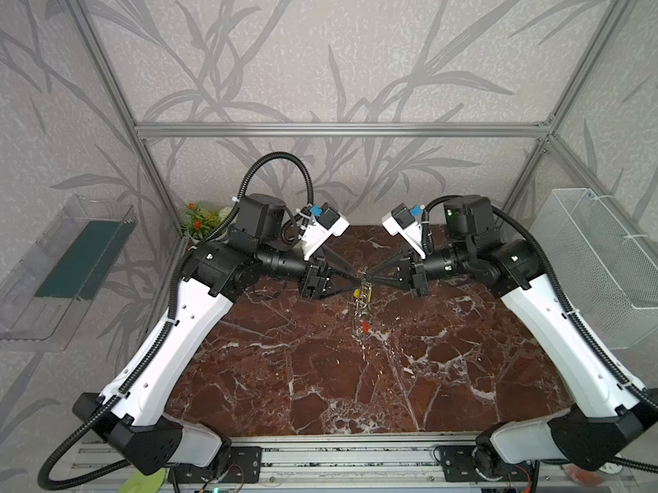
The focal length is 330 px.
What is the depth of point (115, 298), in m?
0.912
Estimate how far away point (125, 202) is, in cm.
96.3
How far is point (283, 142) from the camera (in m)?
1.012
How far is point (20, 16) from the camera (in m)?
0.628
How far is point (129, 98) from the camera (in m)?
0.895
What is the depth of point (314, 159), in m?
1.058
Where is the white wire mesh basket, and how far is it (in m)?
(620, 293), 0.622 m
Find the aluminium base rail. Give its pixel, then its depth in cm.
(364, 471), 74.4 cm
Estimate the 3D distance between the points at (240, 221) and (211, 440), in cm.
42.2
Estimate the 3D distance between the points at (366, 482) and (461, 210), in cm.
62.5
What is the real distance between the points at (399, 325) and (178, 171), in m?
0.851
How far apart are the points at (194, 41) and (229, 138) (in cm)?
25.9
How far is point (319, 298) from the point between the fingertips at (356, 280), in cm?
8.4
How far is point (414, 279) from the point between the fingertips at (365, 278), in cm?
9.3
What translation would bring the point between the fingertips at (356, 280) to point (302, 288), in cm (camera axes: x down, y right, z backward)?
0.8, -9.1, 6.1
